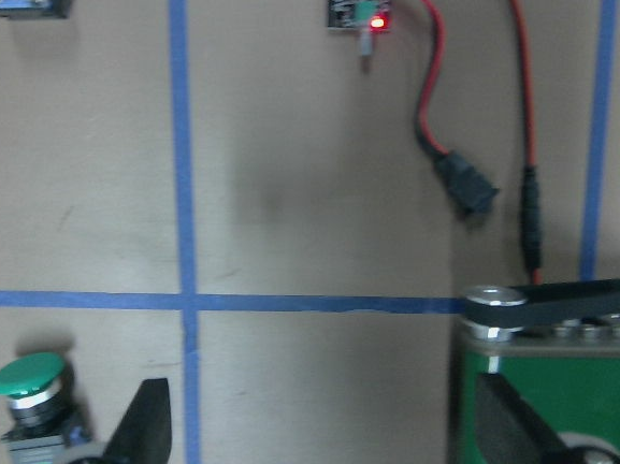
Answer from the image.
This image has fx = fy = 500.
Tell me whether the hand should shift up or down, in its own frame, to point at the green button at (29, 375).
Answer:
It's down.
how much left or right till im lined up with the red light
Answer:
It comes to 3.8 centimetres to the right.
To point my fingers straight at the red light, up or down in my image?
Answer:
Up, in its own frame.
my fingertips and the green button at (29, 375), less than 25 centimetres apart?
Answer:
yep
